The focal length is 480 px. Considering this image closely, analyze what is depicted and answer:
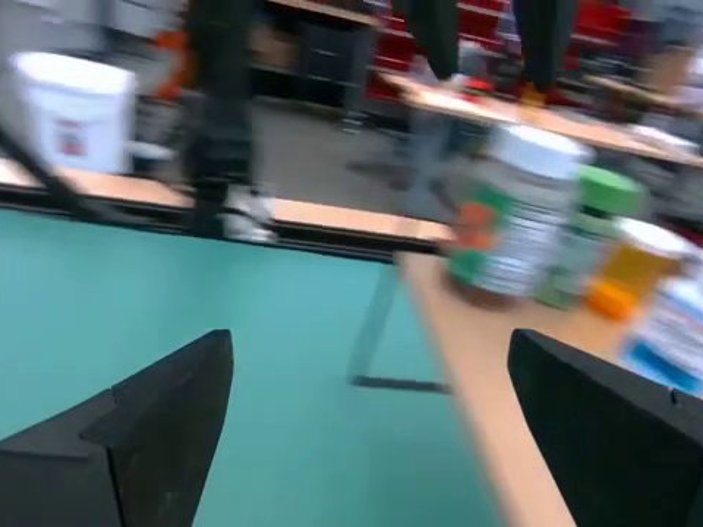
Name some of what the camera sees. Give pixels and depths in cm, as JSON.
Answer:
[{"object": "green-capped bottle", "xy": [601, 220], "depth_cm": 31.9}]

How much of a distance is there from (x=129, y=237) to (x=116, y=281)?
0.280ft

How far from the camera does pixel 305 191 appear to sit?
292.0 cm

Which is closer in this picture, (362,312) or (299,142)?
(362,312)

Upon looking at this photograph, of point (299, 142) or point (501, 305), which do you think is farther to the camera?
point (299, 142)

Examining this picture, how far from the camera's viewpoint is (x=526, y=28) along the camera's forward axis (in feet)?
0.693

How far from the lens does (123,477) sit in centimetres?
5.9

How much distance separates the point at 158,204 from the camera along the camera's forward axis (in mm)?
611

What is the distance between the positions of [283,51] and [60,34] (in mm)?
1946

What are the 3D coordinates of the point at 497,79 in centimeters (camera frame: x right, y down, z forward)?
(90.2, -114.5, 299.8)

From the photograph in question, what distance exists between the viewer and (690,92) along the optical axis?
9.204 feet

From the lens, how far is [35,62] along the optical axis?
200.1cm

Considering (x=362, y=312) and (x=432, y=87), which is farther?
(x=432, y=87)

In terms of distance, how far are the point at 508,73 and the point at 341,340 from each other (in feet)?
10.071

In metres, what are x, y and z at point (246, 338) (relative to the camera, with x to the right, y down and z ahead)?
(-0.103, 0.073, 0.455)

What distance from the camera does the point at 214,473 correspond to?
33.2 centimetres

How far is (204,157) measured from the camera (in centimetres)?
52.5

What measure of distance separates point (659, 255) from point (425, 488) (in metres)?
0.237
